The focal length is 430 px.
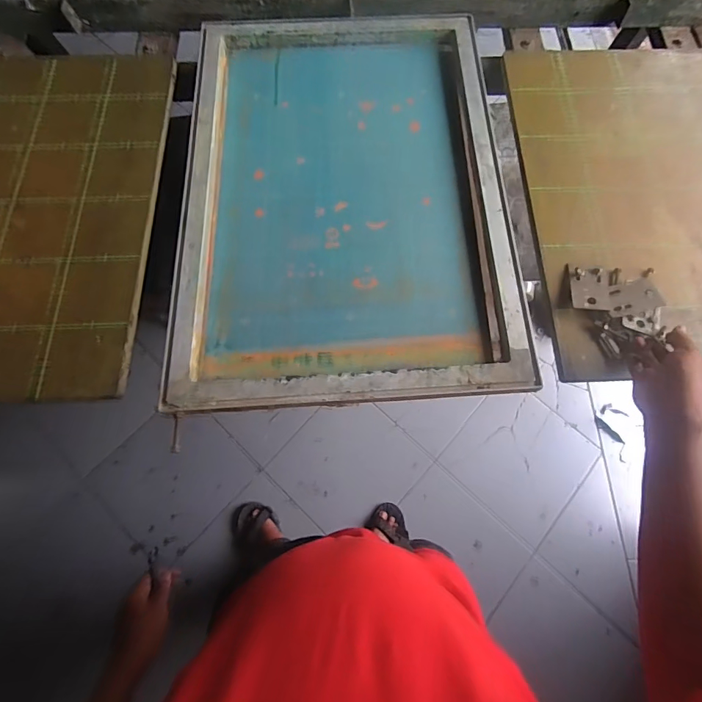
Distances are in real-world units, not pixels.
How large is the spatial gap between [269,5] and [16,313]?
0.632m

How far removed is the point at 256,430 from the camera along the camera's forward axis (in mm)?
1430

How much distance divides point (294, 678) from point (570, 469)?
4.447ft

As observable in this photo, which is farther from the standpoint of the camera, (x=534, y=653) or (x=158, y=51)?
(x=534, y=653)

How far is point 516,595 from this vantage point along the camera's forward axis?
125.6cm

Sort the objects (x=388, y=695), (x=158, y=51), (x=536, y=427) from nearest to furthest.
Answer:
(x=388, y=695)
(x=158, y=51)
(x=536, y=427)

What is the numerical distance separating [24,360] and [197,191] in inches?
12.42

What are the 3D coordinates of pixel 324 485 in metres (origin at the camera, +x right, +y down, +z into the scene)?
(-0.078, 0.426, 1.395)

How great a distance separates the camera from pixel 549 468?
1.373 m

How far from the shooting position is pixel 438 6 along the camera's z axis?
69.8cm

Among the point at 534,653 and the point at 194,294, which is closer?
the point at 194,294

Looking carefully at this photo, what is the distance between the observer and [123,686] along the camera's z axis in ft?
1.796

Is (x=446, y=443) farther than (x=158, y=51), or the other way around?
(x=446, y=443)

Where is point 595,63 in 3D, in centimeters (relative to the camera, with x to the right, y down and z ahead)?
(42.4, -49.9, 68.5)

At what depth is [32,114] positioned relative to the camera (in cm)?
69.5

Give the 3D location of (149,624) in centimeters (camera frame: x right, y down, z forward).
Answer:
(-25.8, 35.2, 59.0)

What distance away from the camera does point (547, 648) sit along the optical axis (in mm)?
1202

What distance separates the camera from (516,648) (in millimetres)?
1211

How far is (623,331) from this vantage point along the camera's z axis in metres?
0.548

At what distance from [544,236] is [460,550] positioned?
3.461ft

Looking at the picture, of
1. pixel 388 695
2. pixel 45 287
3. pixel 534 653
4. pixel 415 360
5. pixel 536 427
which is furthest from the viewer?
pixel 536 427

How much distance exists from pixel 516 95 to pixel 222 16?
51.6 cm

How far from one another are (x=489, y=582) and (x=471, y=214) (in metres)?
1.132
